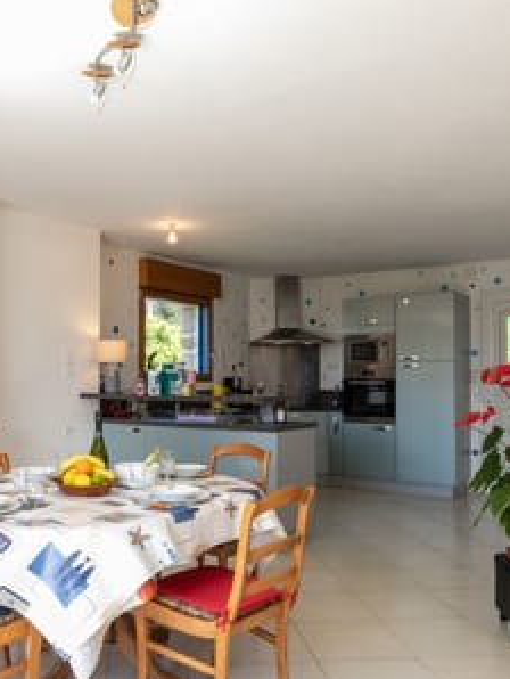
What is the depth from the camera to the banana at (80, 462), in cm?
256.1
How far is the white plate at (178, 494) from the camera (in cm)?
241.4
